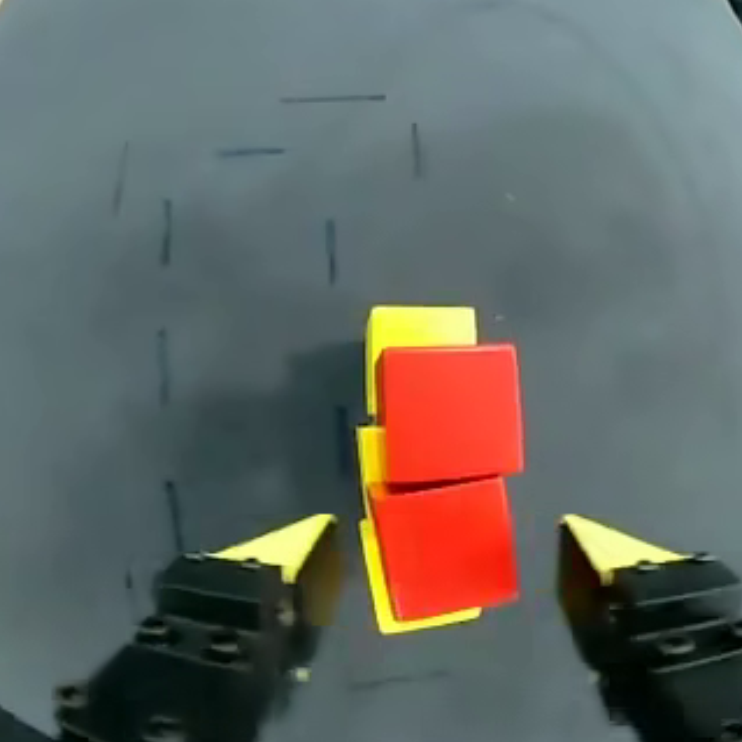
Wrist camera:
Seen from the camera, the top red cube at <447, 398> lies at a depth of 0.108 m.
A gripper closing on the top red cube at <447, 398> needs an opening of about 0.032 m.
